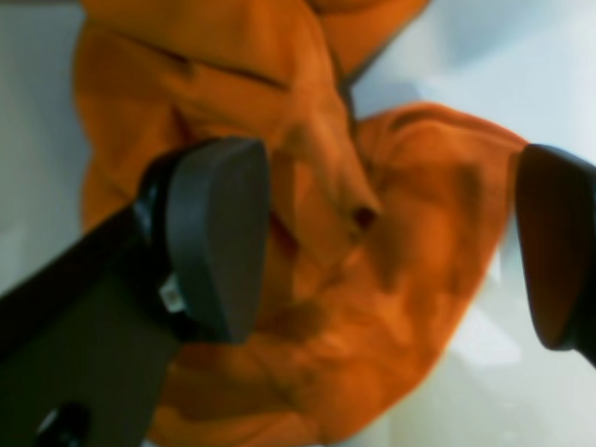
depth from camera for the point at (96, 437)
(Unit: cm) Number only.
7.4
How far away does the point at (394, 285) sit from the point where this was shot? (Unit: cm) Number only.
14.2
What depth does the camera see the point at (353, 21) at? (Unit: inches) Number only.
5.6
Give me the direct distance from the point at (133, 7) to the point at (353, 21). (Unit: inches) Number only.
2.6
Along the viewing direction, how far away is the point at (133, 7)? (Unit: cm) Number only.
14.9
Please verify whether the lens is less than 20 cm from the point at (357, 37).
yep
